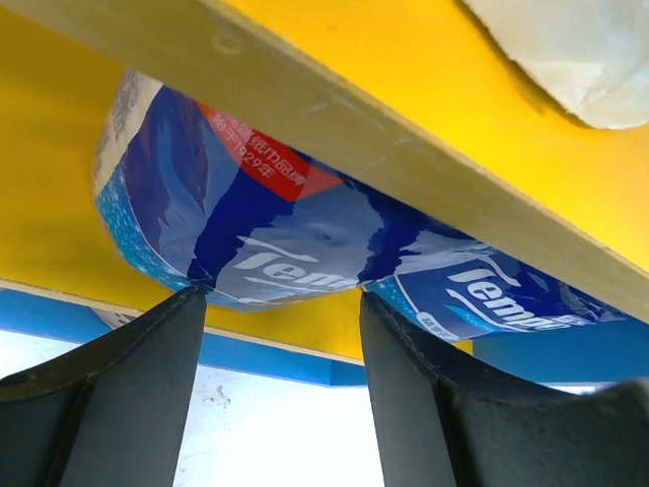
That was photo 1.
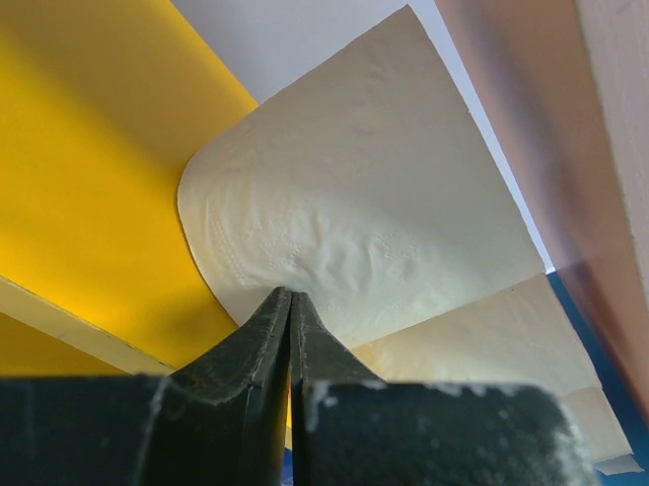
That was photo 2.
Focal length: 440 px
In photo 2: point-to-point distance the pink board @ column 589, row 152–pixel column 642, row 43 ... 3.1 cm
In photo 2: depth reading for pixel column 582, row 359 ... 22.3 cm
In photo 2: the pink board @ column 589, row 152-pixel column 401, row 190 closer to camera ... The pink board @ column 589, row 152
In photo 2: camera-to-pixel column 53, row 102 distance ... 12.8 cm
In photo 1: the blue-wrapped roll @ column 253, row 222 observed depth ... 9.2 cm
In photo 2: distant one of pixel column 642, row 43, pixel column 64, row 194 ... Pixel column 64, row 194
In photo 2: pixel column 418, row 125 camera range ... 12.5 cm
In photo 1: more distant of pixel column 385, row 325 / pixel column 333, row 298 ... Pixel column 333, row 298
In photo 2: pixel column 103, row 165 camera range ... 13.5 cm
